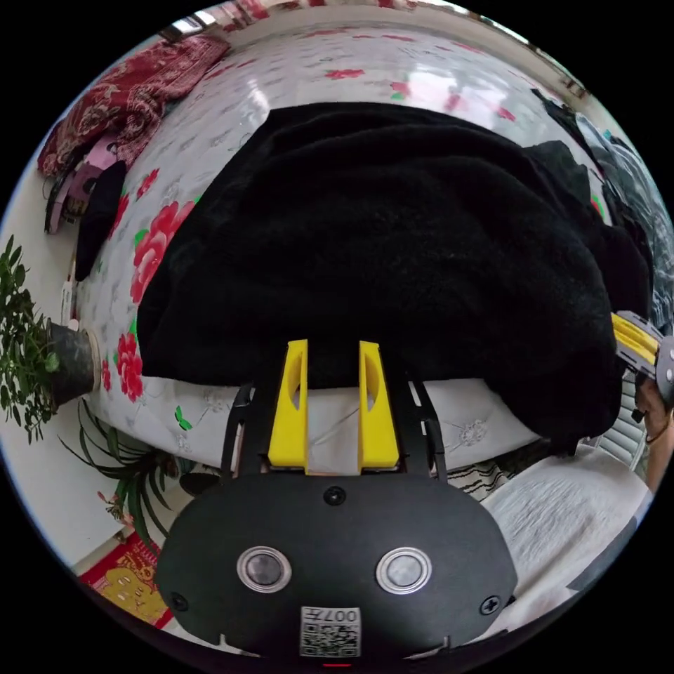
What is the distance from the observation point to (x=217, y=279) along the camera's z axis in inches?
5.79

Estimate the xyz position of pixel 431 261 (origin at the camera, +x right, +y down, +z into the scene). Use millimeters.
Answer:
(68, -59, 129)

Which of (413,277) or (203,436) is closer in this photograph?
(413,277)

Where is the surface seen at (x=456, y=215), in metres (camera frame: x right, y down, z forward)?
(0.093, -0.100, 0.120)

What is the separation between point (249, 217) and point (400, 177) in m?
0.136

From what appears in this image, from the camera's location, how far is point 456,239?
0.404 ft

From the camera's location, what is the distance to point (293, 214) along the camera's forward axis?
0.465ft

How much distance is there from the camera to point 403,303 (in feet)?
0.442

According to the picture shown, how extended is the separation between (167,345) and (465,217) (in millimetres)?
284

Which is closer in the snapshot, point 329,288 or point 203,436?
point 329,288

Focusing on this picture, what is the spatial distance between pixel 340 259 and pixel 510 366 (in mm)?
165

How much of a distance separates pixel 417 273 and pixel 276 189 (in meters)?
0.144

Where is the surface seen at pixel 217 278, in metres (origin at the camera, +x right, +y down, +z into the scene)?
(-0.106, -0.055, 0.147)

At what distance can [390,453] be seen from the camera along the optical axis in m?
0.062

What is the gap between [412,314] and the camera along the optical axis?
13.6 cm

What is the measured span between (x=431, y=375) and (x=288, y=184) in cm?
20.6

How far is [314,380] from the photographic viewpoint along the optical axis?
14.9 cm

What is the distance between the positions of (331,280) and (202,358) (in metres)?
0.128

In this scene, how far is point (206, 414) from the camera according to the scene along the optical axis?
0.584 ft

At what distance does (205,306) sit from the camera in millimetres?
145
